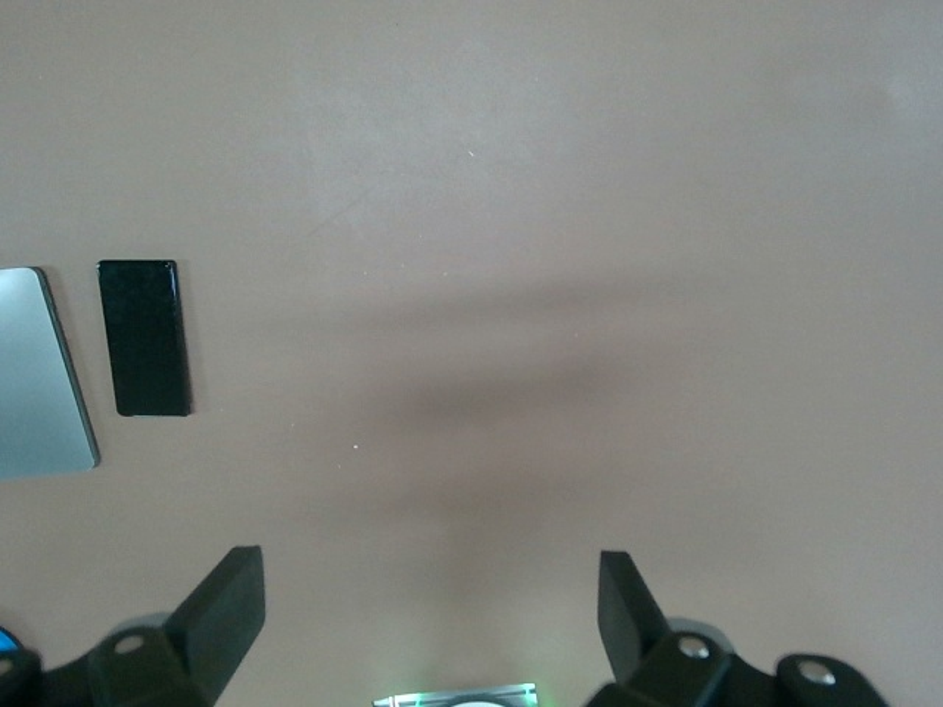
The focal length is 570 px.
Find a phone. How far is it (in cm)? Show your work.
Location: (142, 310)
Endpoints: (137, 262), (153, 414)
Size in the image = √((153 − 137)² + (414 − 262)²) = 153 px
Actual size ≈ 15.5 cm
Distance from the camera = focal length × actual size / size in the image = 570 × 15.5 / 153 = 57.7 cm
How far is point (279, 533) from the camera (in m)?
0.624
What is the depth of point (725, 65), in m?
0.516
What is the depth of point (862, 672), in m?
0.689
